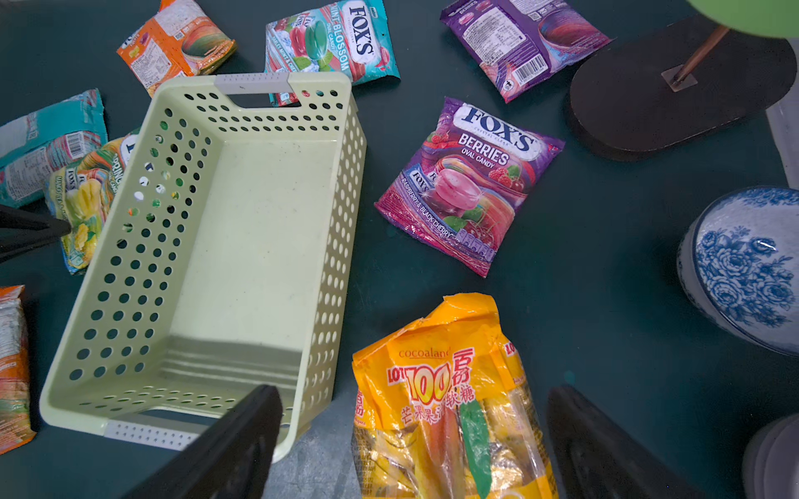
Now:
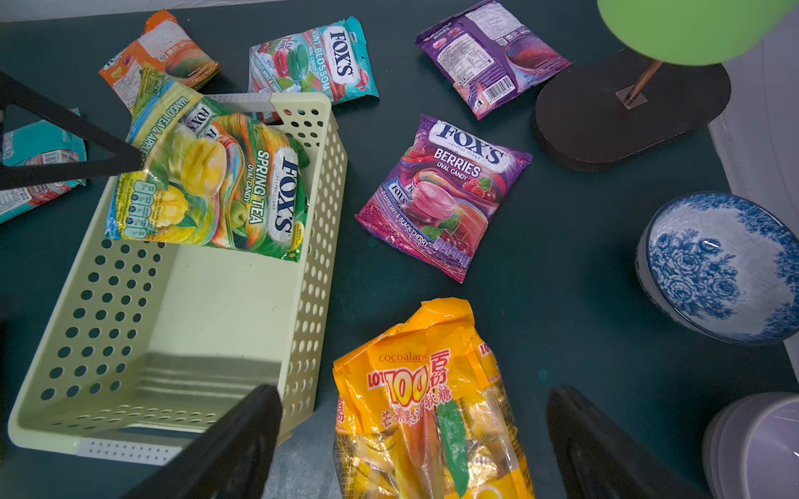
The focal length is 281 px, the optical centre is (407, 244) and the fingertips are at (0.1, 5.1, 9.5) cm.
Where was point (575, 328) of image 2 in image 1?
[605, 329]
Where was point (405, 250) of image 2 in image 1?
[426, 241]
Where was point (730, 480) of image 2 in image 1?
out of view
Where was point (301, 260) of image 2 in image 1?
[320, 251]
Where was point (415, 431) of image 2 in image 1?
[436, 430]
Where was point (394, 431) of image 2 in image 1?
[414, 428]
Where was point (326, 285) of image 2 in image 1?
[344, 275]
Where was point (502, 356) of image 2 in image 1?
[527, 357]
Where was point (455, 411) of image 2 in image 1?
[478, 412]
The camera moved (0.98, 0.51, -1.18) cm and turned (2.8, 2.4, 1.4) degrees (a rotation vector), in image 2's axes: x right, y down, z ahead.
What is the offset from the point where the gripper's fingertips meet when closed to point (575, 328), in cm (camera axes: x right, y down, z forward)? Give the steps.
Same point in image 1: (605, 329)
Lens distortion: small
Corrected for the turn = (605, 329) rotated by (-2.8, -2.4, -1.4) degrees = (593, 337)
Parallax in x = 593 − 575 = 18 px
Pixels from centre = 593 − 407 = 186 px
Depth = (focal length × move right − pixels from centre × move ahead) ÷ parallax = (281 × 0.98 − 186 × (-1.18)) ÷ 18 = (275.38 − (-219.48)) ÷ 18 = 494.86 ÷ 18 = 27.5 cm
Right of the camera ≈ 16.5 cm
Down from the camera ≈ 7.7 cm
From the fingertips = (right, down, depth) − fingertips = (16.5, 7.7, 27.5) − (0.1, 5.1, 9.5) = (16.4, 2.6, 18.0) cm
If I closed now, would that point be between the fingertips? no
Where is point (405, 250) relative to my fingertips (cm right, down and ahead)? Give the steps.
Same point in image 1: (426, 241)
Lens distortion: small
Corrected for the turn = (426, 241) rotated by (-2.8, -2.4, -1.4) degrees = (414, 254)
Parallax in x = 414 − 405 = 9 px, too small to triangulate
Estimated depth ≈ 30.0 cm
Right of the camera = (x − centre x) × depth ÷ focal length = (405 − 407) × 30.0 ÷ 281 = -0.2 cm
Down from the camera = (y − centre y) × depth ÷ focal length = (250 − 244) × 30.0 ÷ 281 = 0.6 cm
From the fingertips = (right, down, depth) − fingertips = (-0.2, 0.6, 30.0) − (0.1, 5.1, 9.5) = (-0.3, -4.5, 20.5) cm
If I closed now, would that point be between the fingertips? no
